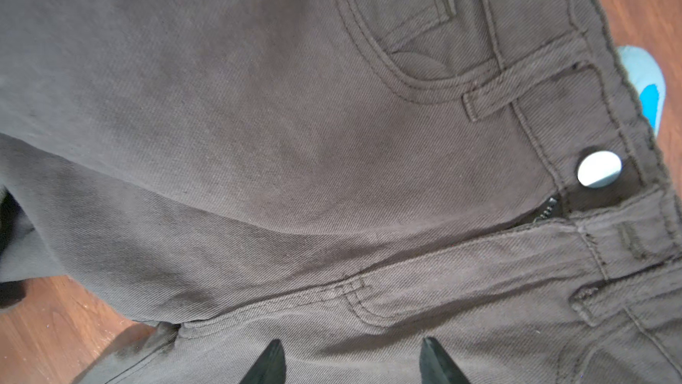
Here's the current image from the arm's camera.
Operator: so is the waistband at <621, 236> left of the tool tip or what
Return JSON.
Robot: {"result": false}
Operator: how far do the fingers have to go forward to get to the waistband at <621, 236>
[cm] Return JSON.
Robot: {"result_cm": 4.5}
